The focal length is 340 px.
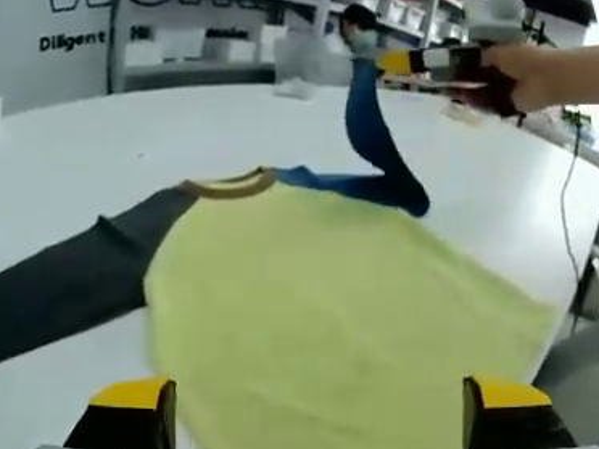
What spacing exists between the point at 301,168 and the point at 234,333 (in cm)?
32.9

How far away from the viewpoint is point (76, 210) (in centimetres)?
36.9

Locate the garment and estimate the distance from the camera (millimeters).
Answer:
(321,358), 247 millimeters

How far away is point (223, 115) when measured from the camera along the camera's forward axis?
79.0cm

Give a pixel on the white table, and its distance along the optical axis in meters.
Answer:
(47, 147), 0.528 meters

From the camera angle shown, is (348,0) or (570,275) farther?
(348,0)

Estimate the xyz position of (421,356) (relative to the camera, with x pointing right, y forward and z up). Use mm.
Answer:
(99, 256, -110)

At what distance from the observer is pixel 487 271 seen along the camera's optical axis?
1.204ft

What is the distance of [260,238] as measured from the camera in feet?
1.204

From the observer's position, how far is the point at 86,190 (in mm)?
411

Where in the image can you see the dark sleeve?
(15, 309)

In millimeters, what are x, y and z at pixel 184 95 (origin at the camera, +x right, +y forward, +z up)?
(-354, 946, 388)

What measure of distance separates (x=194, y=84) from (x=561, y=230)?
269.3cm

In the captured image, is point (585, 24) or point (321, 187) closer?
point (321, 187)

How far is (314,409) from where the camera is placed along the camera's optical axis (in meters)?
0.209

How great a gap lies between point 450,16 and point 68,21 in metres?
4.532

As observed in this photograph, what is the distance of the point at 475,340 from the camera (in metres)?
0.274

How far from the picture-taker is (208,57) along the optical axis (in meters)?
2.325

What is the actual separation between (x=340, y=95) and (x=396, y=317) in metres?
1.099

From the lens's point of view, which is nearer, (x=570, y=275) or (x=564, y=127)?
(x=570, y=275)

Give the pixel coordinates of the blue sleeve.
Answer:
[372,140]
